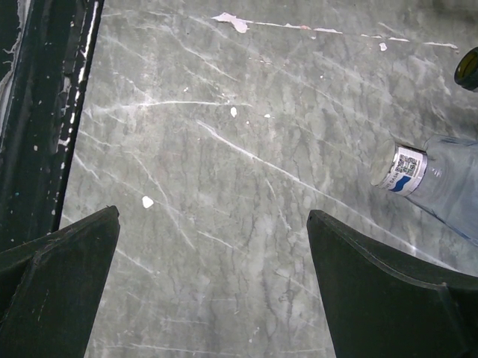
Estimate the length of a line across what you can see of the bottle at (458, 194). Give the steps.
True size ≈ 5.1 cm
Edges: (449, 225), (475, 142)
Apparent size = √((475 − 449)² + (225 − 142)²) = 87 px
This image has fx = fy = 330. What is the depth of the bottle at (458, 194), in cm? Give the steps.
Depth = focal length × true size ÷ apparent size = 330 × 5.1 ÷ 87 = 19.3 cm
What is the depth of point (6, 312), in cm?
7.6
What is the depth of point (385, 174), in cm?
20.5
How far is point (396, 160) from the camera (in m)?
0.201
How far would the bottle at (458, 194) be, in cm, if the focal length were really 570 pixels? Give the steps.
Depth = focal length × true size ÷ apparent size = 570 × 5.1 ÷ 87 = 33.4 cm
